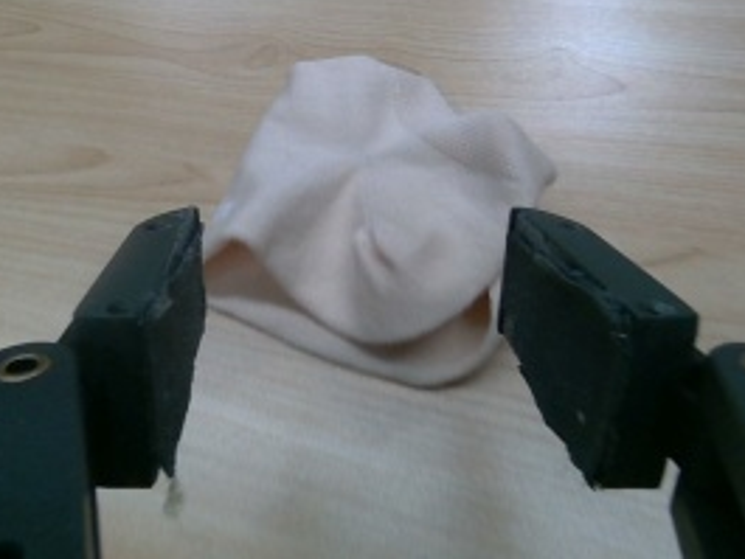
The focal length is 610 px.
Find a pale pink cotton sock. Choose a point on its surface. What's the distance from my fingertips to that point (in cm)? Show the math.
Where the fingertips would meet: at (353, 257), depth ≈ 11.2 cm
Pale pink cotton sock: at (352, 240), depth ≈ 14.9 cm
Ahead = object depth − fingertip depth = 14.9 − 11.2 = 3.7 cm
Right of the fingertips ≈ 0.3 cm
Down from the fingertips ≈ -0.2 cm
Distance = √(ahead² + right² + down²) = √(3.7² + 0.3² + (-0.2)²) = 3.7 cm
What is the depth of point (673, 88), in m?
0.196
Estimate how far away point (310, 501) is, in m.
0.138
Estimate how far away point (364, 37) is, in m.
0.230
